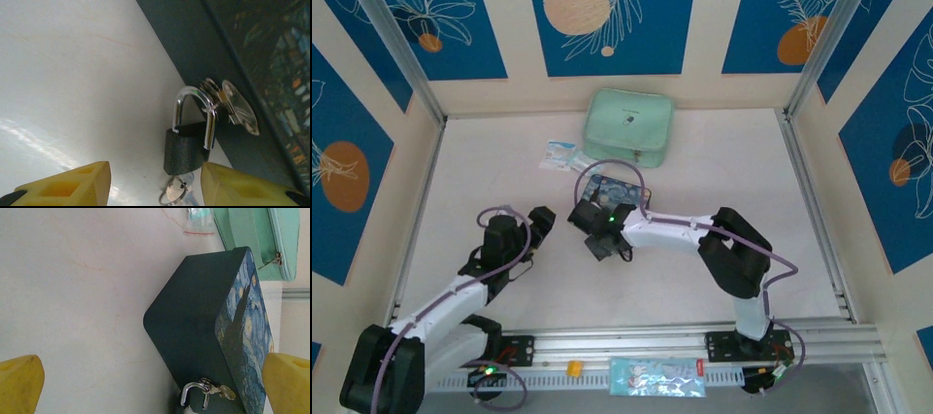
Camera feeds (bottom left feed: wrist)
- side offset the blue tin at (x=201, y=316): 4.0 centimetres right
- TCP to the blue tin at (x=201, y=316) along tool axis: 8.5 centimetres
